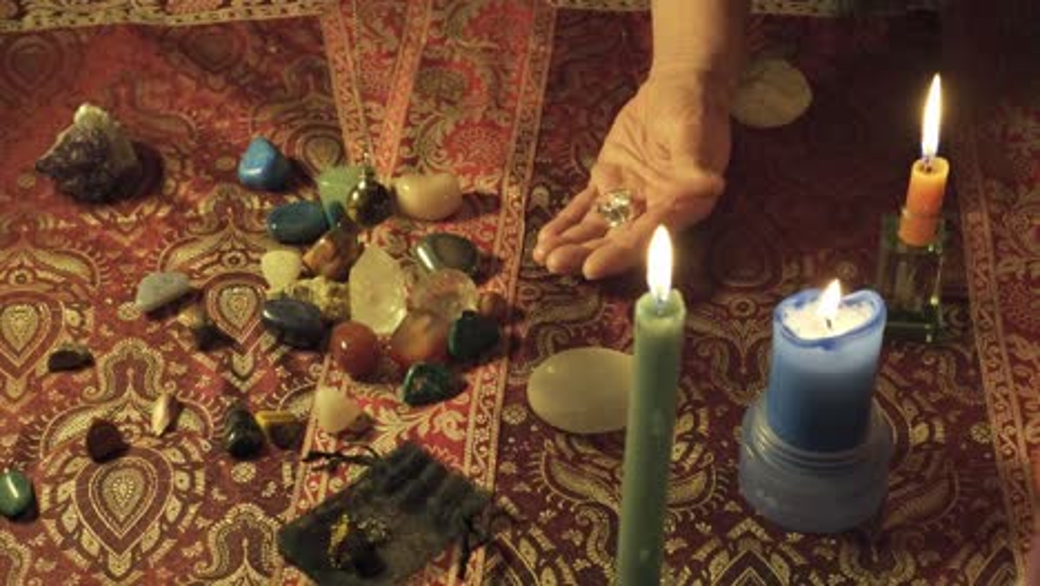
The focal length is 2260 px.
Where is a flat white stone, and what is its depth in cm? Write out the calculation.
Position in the image: (583, 389)
Edge pixels: (527, 393), (630, 385)
Span in pixels = √((630 - 527)² + (393 - 385)²) = 103 px
True span ≈ 5.6 cm
Depth = focal length · true span / span in pixels = 2260 · 5.6 / 103 = 122.9 cm
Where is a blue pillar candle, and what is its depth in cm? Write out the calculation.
Position in the image: (825, 367)
Edge pixels: (812, 449), (836, 283)
Span in pixels = √((836 - 812)² + (449 - 283)²) = 168 px
True span ≈ 8.4 cm
Depth = focal length · true span / span in pixels = 2260 · 8.4 / 168 = 113.0 cm
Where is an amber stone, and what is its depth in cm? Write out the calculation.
Position in the image: (334, 251)
Edge pixels: (314, 274), (356, 227)
Span in pixels = √((356 - 314)² + (274 - 227)²) = 63 px
True span ≈ 3.7 cm
Depth = focal length · true span / span in pixels = 2260 · 3.7 / 63 = 132.7 cm
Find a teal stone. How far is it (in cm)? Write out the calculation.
Position in the image: (447, 254)
Edge pixels: (416, 247), (478, 258)
Span in pixels = √((478 - 416)² + (258 - 247)²) = 63 px
True span ≈ 3.7 cm
Depth = focal length · true span / span in pixels = 2260 · 3.7 / 63 = 132.7 cm
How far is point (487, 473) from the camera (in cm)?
121.2
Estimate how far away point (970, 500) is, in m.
1.19
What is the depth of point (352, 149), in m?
1.43
